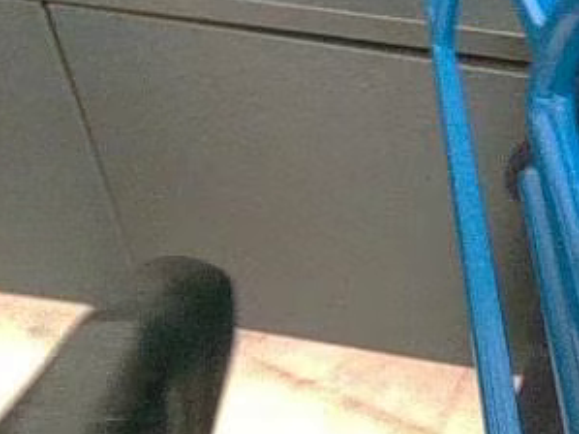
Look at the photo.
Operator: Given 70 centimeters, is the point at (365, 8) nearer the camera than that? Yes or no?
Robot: yes
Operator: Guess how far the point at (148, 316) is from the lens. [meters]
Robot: 0.078 meters
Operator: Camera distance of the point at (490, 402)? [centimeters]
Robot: 13.6 centimeters
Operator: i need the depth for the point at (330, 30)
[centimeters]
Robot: 40.0 centimeters
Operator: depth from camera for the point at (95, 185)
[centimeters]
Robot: 54.4 centimeters
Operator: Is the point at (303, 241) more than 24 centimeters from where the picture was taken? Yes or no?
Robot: yes
